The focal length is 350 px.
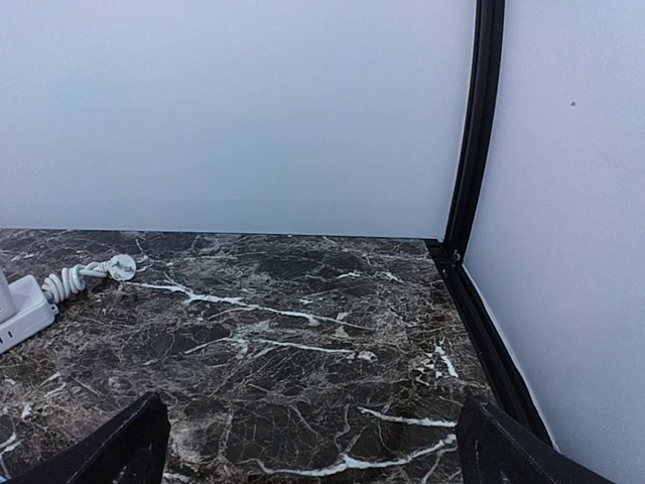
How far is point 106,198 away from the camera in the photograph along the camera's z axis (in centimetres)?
48.7

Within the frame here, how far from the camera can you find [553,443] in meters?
0.22

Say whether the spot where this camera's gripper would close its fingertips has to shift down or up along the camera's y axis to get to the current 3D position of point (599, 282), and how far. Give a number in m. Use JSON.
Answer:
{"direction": "up", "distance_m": 0.020}

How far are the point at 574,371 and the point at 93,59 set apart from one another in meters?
0.68

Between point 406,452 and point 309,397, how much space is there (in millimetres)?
84

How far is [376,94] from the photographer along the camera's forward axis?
417 millimetres

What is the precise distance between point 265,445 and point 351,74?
16.27 inches

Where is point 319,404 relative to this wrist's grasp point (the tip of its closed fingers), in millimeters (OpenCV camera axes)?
(5, 70, 148)

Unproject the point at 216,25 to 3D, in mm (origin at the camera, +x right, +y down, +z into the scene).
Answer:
(-125, -279, 373)

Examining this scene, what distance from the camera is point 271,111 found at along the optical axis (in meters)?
0.43

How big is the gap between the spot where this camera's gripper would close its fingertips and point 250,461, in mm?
146

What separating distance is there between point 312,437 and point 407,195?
1.190ft

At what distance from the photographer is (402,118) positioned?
0.43 m

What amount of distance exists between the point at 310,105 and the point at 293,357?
0.31 m

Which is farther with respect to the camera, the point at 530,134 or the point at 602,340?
the point at 530,134

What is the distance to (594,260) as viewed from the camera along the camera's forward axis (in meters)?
0.22

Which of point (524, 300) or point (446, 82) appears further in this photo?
point (446, 82)

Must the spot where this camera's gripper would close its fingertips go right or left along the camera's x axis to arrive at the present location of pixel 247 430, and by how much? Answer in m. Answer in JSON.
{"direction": "left", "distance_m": 0.047}

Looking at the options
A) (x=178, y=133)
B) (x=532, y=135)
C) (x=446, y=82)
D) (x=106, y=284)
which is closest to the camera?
(x=532, y=135)

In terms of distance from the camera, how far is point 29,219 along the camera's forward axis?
50.4 cm

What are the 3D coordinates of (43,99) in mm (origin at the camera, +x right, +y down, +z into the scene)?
(-432, -230, 404)

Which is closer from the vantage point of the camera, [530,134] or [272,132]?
[530,134]

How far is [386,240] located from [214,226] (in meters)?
0.25

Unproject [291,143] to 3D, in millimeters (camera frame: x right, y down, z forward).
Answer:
(-28, -133, 450)

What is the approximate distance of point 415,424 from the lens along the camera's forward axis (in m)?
0.22

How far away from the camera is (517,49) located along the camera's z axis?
12.46 inches

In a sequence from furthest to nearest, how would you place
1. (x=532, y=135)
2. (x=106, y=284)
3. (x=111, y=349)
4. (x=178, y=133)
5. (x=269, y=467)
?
(x=178, y=133), (x=106, y=284), (x=532, y=135), (x=111, y=349), (x=269, y=467)
